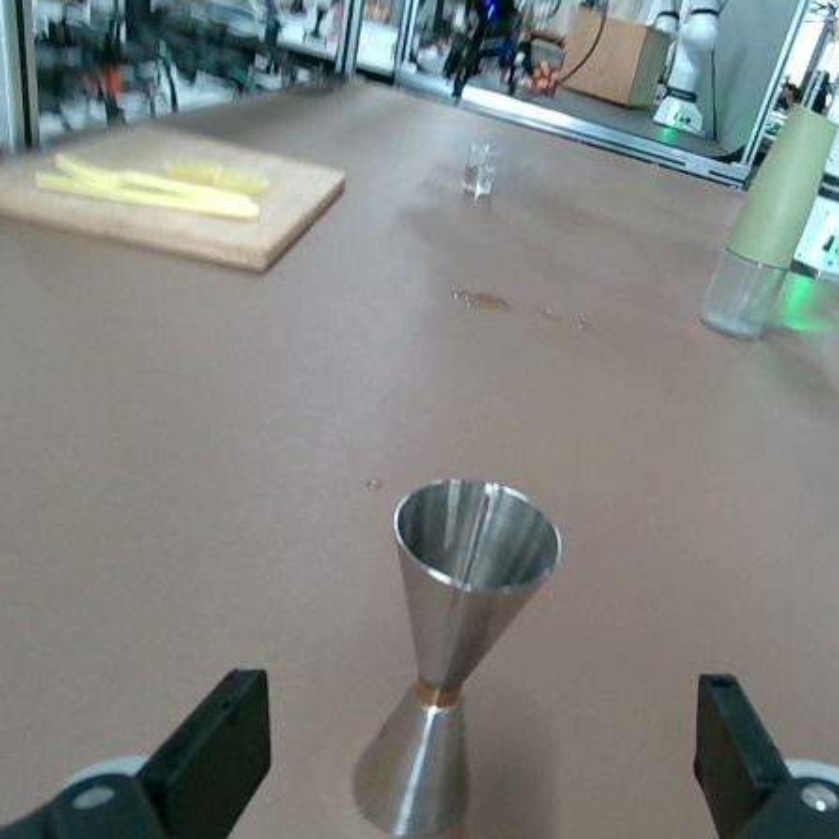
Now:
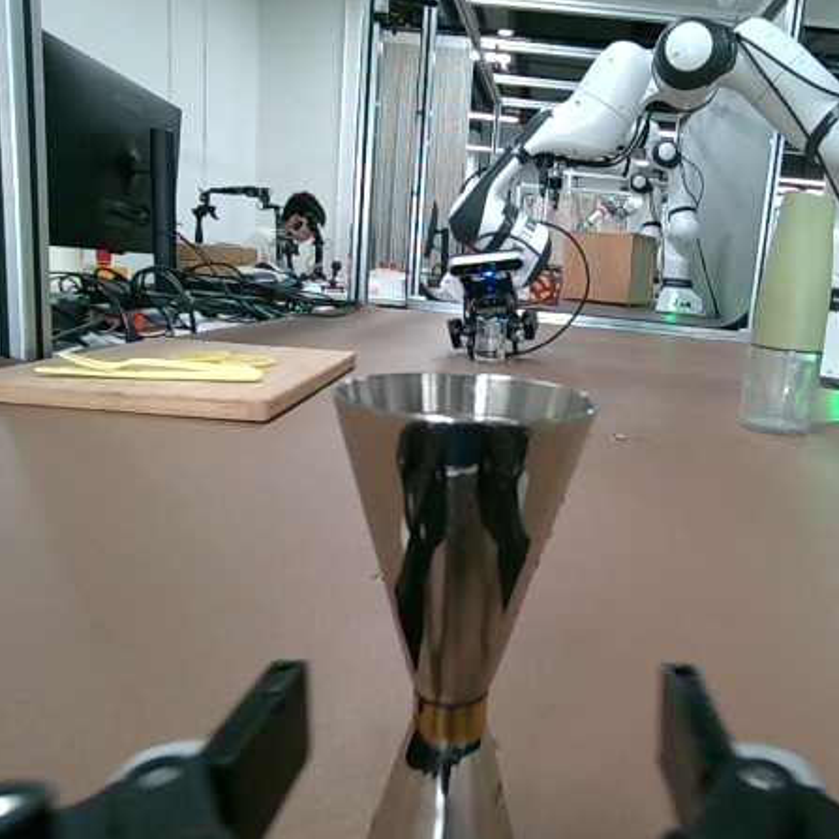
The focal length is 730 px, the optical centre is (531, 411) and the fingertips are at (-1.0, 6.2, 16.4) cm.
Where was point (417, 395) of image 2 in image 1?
[442, 524]
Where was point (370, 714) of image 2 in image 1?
[371, 624]
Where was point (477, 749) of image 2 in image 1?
[459, 704]
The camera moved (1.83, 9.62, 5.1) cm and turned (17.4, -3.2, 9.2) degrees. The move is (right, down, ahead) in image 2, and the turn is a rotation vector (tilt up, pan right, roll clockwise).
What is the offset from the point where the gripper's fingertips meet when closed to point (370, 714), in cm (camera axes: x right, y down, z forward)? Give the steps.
Match in image 1: (371, 624)
Lens distortion: small
Corrected for the turn = (371, 624) rotated by (-17.4, 3.2, -9.2) degrees = (452, 917)
Disparity in y = 917 - 714 = 203 px
Pixels from centre = 917 - 411 = 506 px
Depth = (focal length * move down - pixels from centre * move ahead) / disparity = (730 * 9.62 - 506 * 5.1) / 203 = (7022.6 - 2580.6) / 203 = 4442 / 203 = 21.9 cm
Right of the camera = (x - centre x) * depth / focal length = (370 - 531) * 21.9 / 730 = -4.8 cm
Down from the camera = (y - centre y) * depth / focal length = (714 - 411) * 21.9 / 730 = 9.1 cm
From the fingertips = (right, down, depth) - fingertips = (-4.8, 9.1, 21.9) - (-1.0, 6.2, 16.4) = (-3.8, 2.9, 5.5) cm
Between the fingers? no
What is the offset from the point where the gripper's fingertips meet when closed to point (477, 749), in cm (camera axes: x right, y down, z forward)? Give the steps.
Match in image 1: (459, 704)
Lens distortion: small
Corrected for the turn = (459, 704) rotated by (-17.4, 3.2, -9.2) degrees = (567, 1012)
Disparity in y = 1012 - 749 = 263 px
Pixels from centre = 1012 - 411 = 601 px
Depth = (focal length * move down - pixels from centre * move ahead) / disparity = (730 * 9.62 - 601 * 5.1) / 263 = (7022.6 - 3065.1) / 263 = 3957.5 / 263 = 15.0 cm
Right of the camera = (x - centre x) * depth / focal length = (477 - 531) * 15.0 / 730 = -1.1 cm
Down from the camera = (y - centre y) * depth / focal length = (749 - 411) * 15.0 / 730 = 6.9 cm
From the fingertips = (right, down, depth) - fingertips = (-1.1, 6.9, 15.0) - (-1.0, 6.2, 16.4) = (-0.1, 0.7, -1.4) cm
Between the fingers? yes
